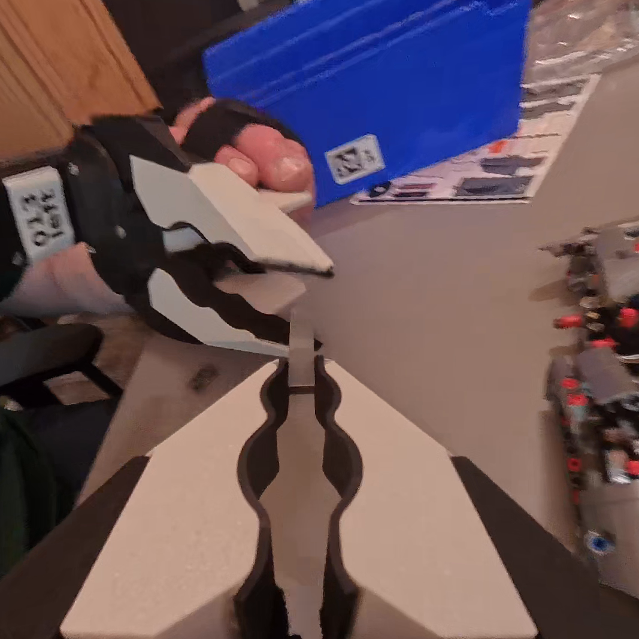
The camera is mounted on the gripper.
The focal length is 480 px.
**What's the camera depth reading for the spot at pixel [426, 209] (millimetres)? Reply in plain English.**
Looks like 406 millimetres.

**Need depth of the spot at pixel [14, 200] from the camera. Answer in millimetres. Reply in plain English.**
Depth: 226 millimetres.

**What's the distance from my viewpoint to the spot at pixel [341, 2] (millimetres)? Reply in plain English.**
The camera is 543 millimetres from the spot at pixel [341, 2].

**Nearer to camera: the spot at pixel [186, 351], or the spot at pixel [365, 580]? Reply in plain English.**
The spot at pixel [365, 580] is closest.

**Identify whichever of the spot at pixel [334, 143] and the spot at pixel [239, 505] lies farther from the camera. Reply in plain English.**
The spot at pixel [334, 143].

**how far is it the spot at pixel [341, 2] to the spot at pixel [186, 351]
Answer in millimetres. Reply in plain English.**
Close to 384 millimetres.

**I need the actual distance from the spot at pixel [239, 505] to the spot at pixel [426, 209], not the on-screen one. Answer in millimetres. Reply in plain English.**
It's about 361 millimetres.

